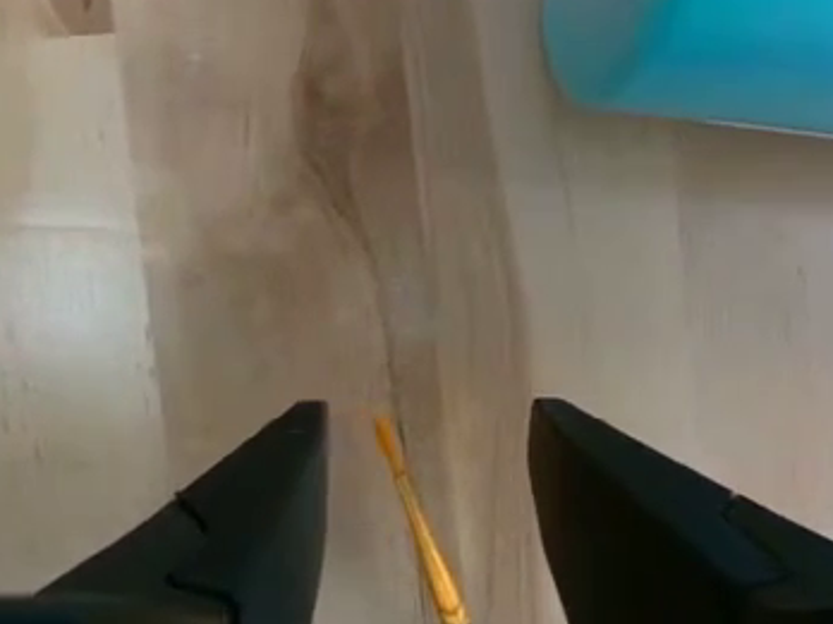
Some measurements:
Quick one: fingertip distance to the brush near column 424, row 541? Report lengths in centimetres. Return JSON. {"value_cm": 2.5}
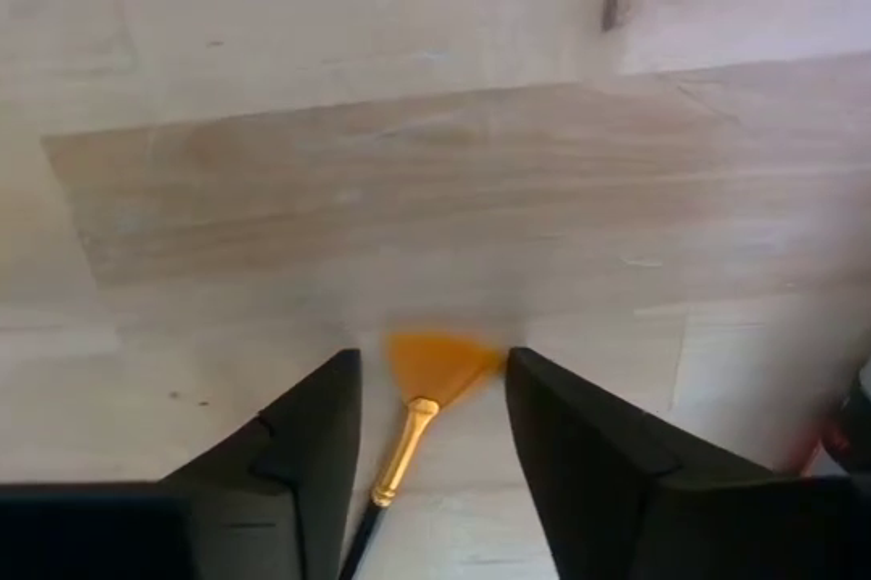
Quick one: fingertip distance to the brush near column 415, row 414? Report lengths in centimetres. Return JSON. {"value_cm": 1.1}
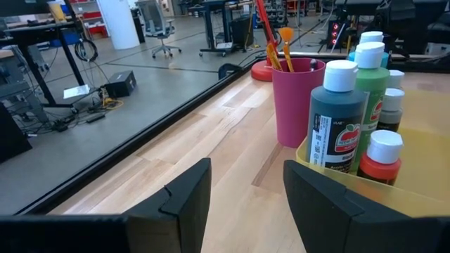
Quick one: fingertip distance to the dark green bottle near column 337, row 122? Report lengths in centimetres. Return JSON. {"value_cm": 13.8}
